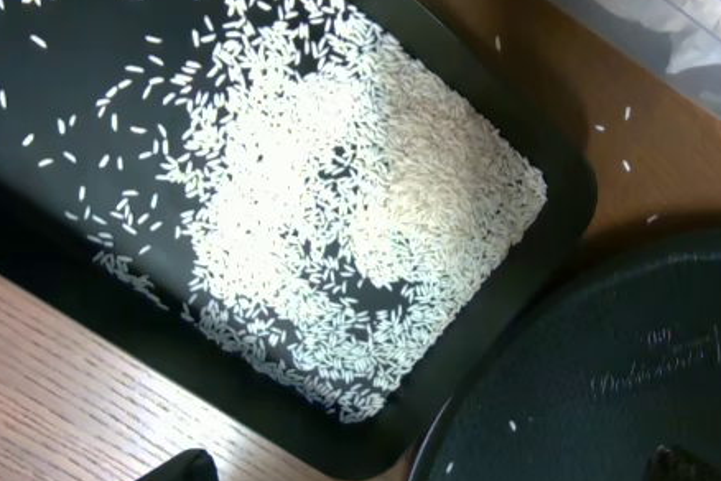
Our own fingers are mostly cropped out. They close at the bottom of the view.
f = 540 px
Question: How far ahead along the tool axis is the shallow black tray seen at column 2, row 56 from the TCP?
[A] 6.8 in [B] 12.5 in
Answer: [A]

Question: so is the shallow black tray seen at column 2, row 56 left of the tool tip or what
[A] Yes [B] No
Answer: [A]

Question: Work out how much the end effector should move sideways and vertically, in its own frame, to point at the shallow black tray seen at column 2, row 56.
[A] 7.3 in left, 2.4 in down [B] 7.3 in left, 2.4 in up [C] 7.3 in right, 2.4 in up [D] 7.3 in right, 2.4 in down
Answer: [B]

